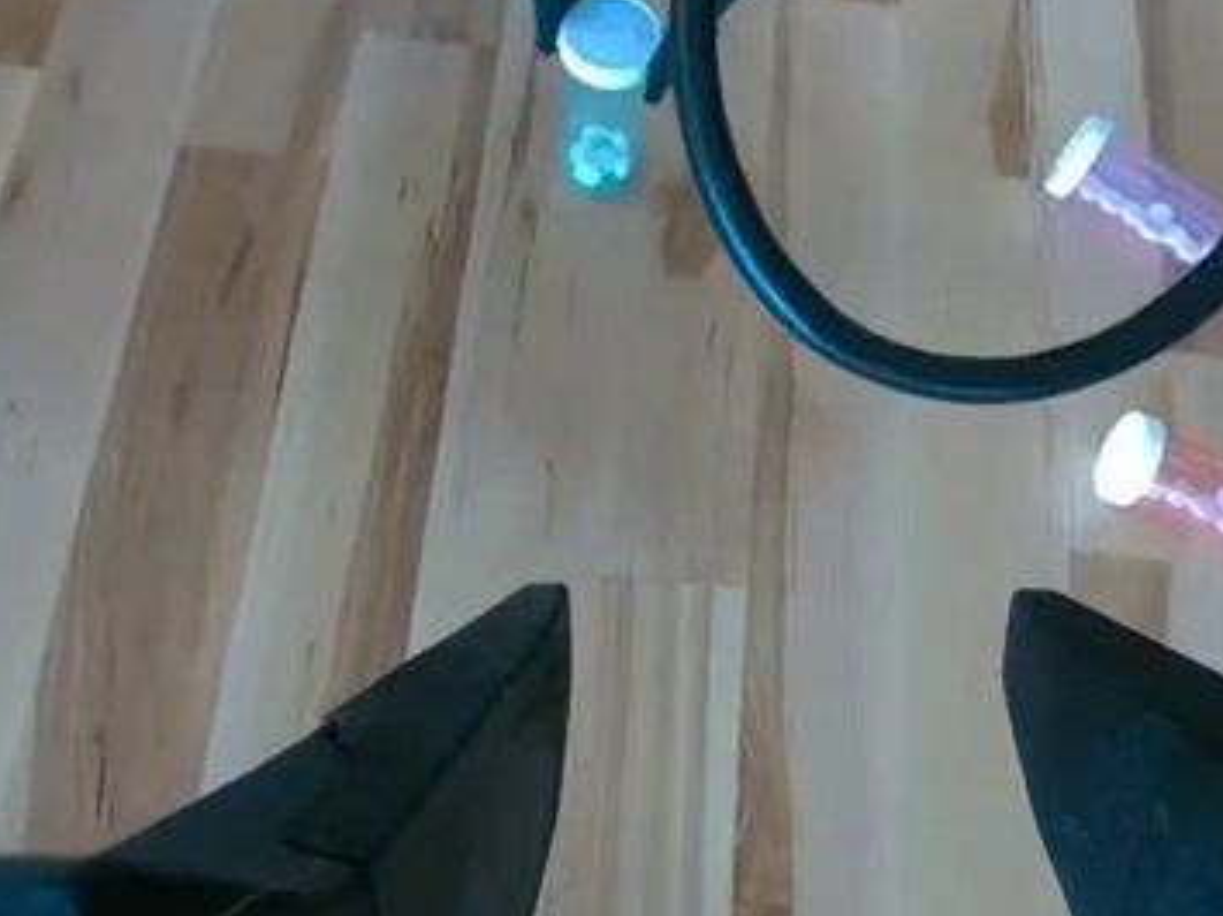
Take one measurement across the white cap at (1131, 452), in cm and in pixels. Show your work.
Actual size ≈ 2.8 cm
Opposite edges: (1114, 506), (1144, 414)
Size in the image = sqrt((1144 - 1114)^2 + (506 - 414)^2) = 97 px
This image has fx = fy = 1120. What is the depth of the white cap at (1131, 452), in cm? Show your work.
Depth = focal length * actual size / size in the image = 1120 * 2.8 / 97 = 32.3 cm
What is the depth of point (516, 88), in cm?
35.1
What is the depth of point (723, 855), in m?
0.286
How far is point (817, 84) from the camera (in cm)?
36.9
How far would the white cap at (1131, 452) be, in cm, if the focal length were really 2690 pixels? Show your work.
Depth = focal length * actual size / size in the image = 2690 * 2.8 / 97 = 77.6 cm
